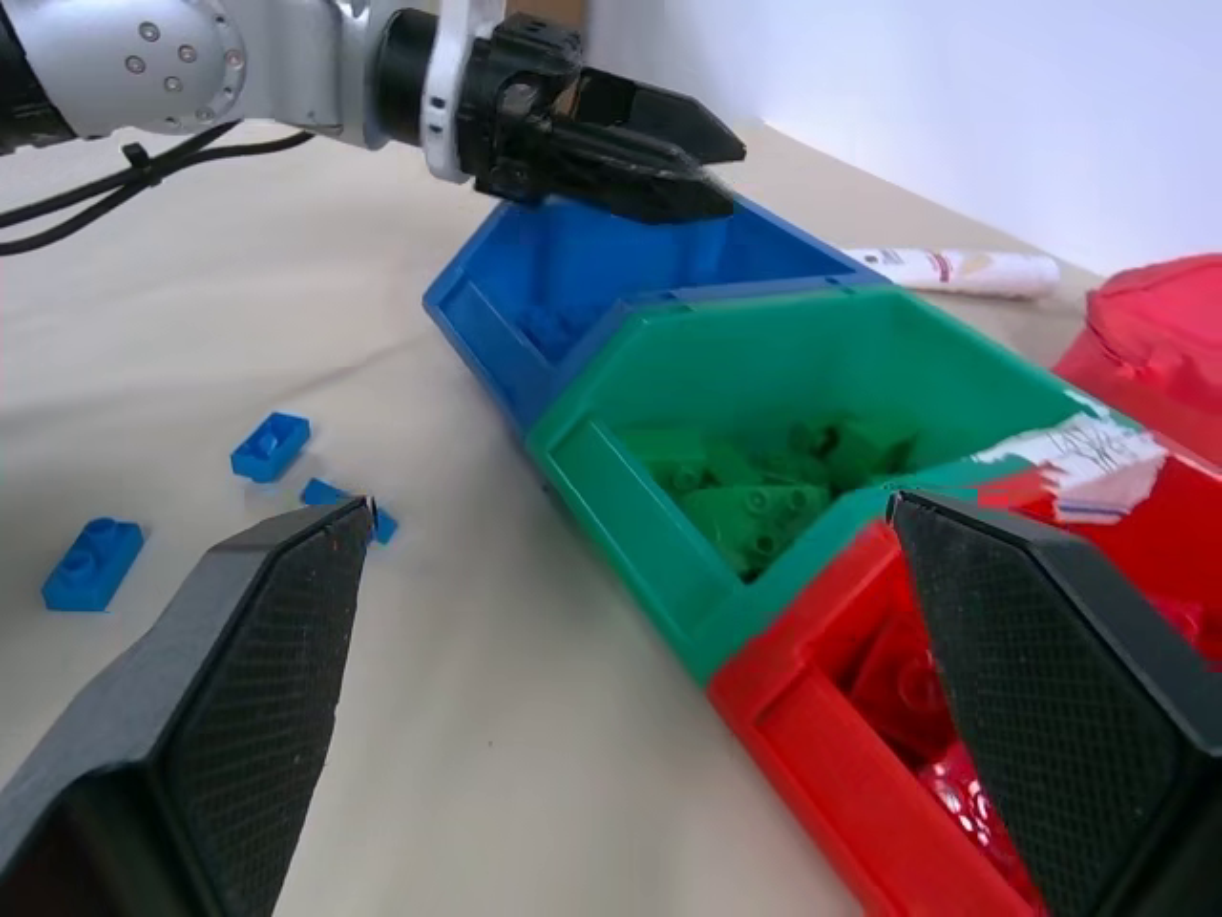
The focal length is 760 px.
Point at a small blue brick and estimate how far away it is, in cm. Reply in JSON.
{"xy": [83, 583], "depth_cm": 22.4}
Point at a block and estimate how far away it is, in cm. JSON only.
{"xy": [388, 526], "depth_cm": 27.0}
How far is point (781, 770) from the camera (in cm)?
18.8
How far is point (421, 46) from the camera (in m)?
0.27
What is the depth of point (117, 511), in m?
0.27
